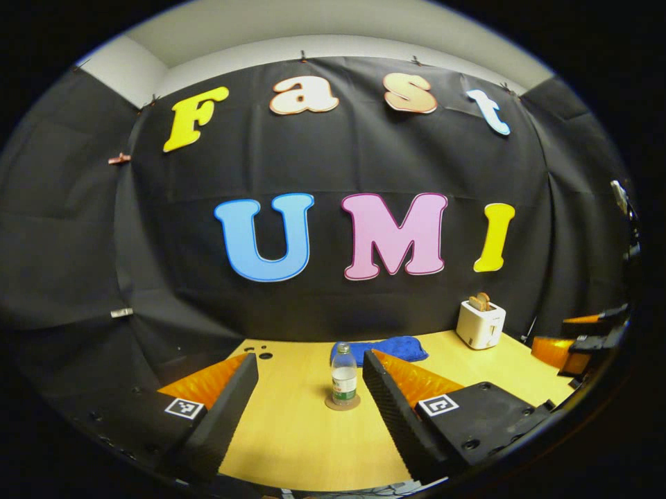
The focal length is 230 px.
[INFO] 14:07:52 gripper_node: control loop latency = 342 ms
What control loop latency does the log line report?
The log line reports a control loop latency of 342 ms.
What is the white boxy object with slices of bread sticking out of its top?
It is a toaster.
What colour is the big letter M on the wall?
The letter M is pink.
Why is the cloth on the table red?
The cloth on the table isn't red; it is blue.
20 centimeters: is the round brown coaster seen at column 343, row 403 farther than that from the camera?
Yes.
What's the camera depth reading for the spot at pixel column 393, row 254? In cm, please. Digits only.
71.5
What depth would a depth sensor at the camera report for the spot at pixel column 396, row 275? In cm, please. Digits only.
73.6
